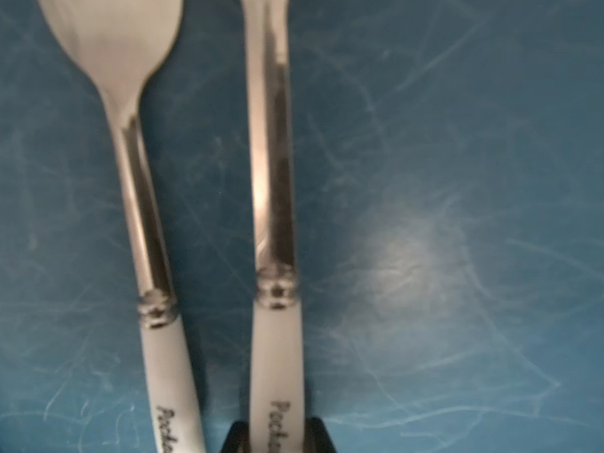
> Between the point at column 373, row 416 and the point at column 141, row 218, which is further from where the shot was taken?
the point at column 373, row 416
> What's the length of the vector from the point at column 373, row 416 to the point at column 148, row 169? Spell it out.
nine centimetres
> Say the depth of the point at column 195, row 150. Spell it out.
seven centimetres
> From where this photo was taken, how far away is the point at column 329, row 187? Spell it out.
seven centimetres
> please estimate depth for the point at column 594, row 186
Spell it out.
seven centimetres
> In this picture, how far from the camera is the point at column 178, row 438? Spell it out.
eight centimetres
> Where along the depth axis is the point at column 148, row 169, counting from the camera? Spell it out.
seven centimetres
